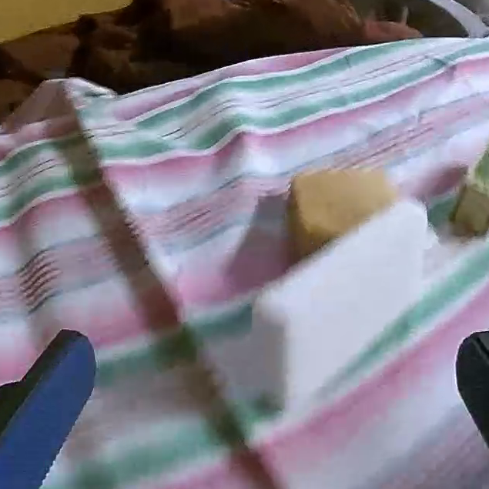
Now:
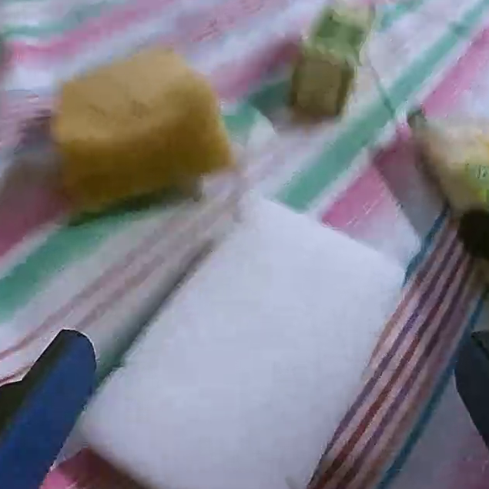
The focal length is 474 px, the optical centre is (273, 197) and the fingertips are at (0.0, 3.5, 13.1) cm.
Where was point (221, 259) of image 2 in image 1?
[390, 328]
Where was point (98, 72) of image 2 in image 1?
[315, 170]
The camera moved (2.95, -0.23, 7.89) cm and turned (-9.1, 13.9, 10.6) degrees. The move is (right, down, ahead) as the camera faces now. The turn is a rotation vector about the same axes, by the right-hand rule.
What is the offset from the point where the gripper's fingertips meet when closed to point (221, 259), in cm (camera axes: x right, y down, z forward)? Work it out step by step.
Same point in image 1: (390, 328)
Lens distortion: too large to triangulate
Depth by eye ≈ 13.8 cm
Right of the camera = (x − centre x) × depth / focal length = (221 − 273) × 13.8 / 474 = -1.5 cm
Down from the camera = (y − centre y) × depth / focal length = (259 − 197) × 13.8 / 474 = 1.8 cm
Offset = (right, down, depth) − fingertips = (-1.5, 1.8, 13.8) − (0.0, 3.5, 13.1) = (-1.5, -1.7, 0.7) cm
Between the fingers? maybe
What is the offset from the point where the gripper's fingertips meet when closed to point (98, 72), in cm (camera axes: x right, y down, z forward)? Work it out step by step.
Same point in image 1: (315, 170)
Lens distortion: too large to triangulate
Depth by eye ≈ 17.5 cm
Right of the camera ≈ -7.0 cm
Down from the camera ≈ -5.0 cm
Offset = (right, down, depth) − fingertips = (-7.0, -5.0, 17.5) − (0.0, 3.5, 13.1) = (-7.0, -8.5, 4.4) cm
Between the fingers? no
